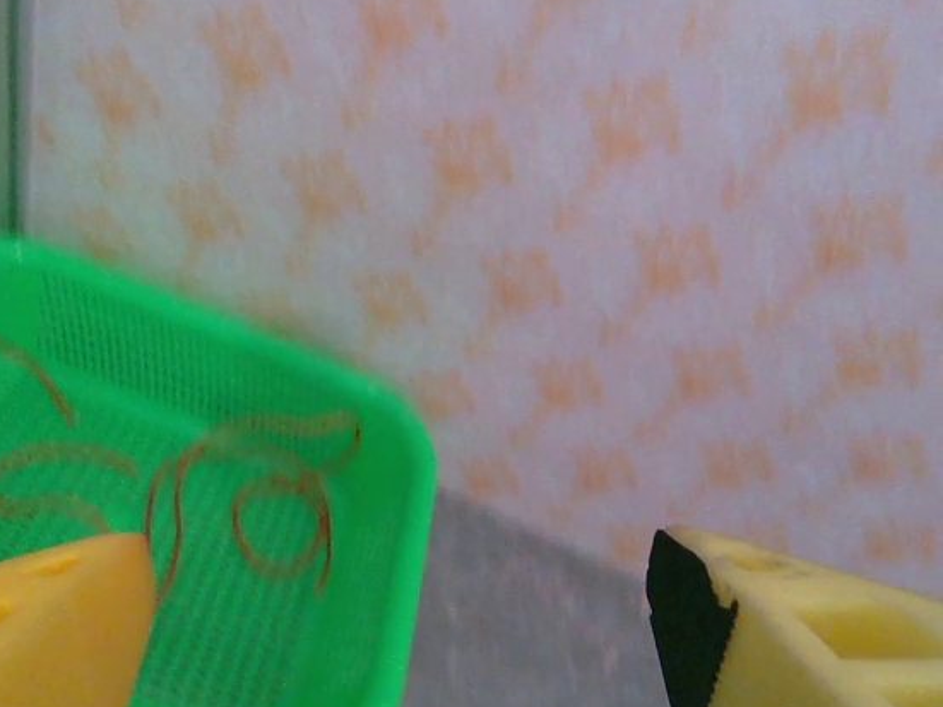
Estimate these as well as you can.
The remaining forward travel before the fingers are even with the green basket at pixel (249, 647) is 22.5 cm.
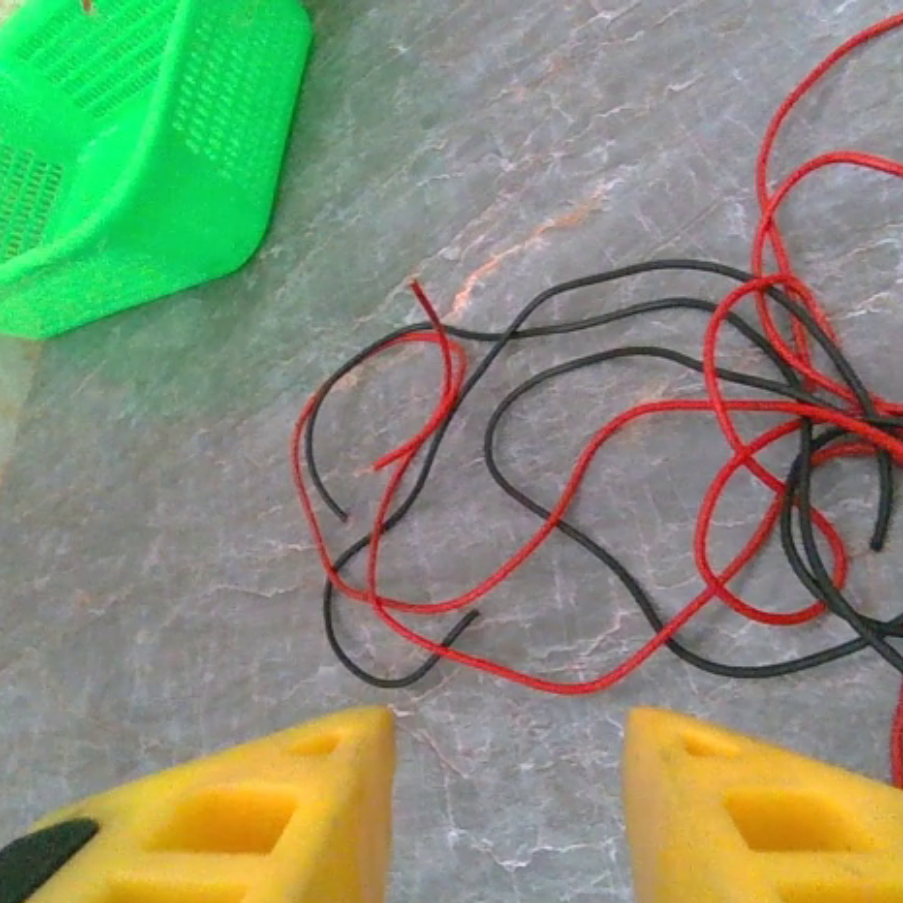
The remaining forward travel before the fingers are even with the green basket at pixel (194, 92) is 36.7 cm.
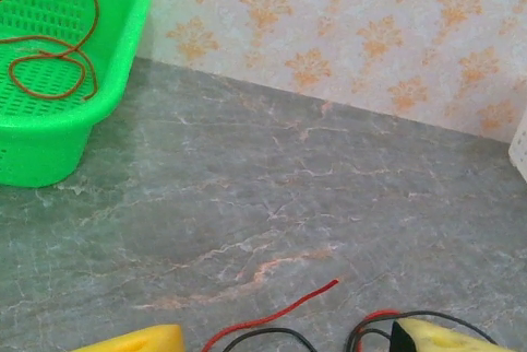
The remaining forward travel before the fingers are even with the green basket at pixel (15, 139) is 17.9 cm.
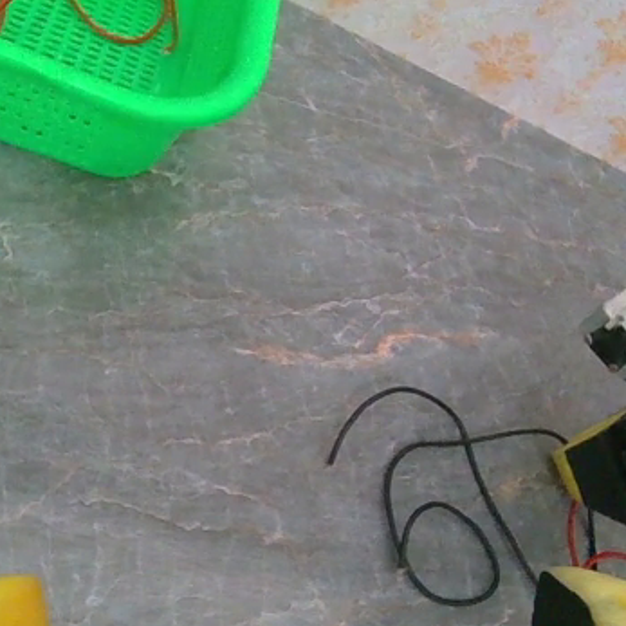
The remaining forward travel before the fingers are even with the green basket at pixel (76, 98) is 25.9 cm.
